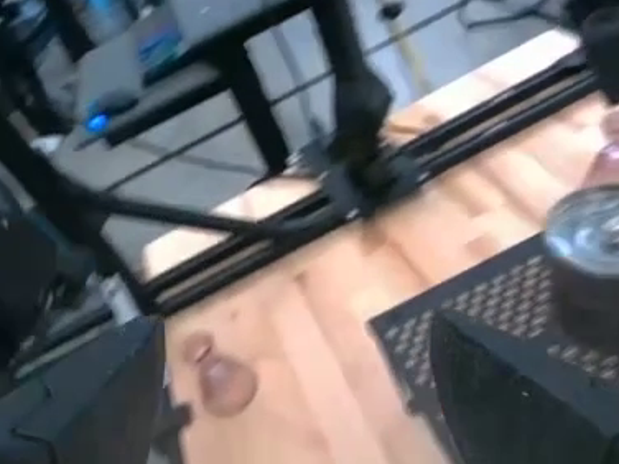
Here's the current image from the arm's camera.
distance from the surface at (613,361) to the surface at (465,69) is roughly 2366 mm
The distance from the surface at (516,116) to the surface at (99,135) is 852 mm.
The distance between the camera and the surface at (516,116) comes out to 779 mm.
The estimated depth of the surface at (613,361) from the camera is 371 mm.
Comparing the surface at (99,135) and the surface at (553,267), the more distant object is the surface at (99,135).
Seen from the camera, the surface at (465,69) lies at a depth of 2530 mm.
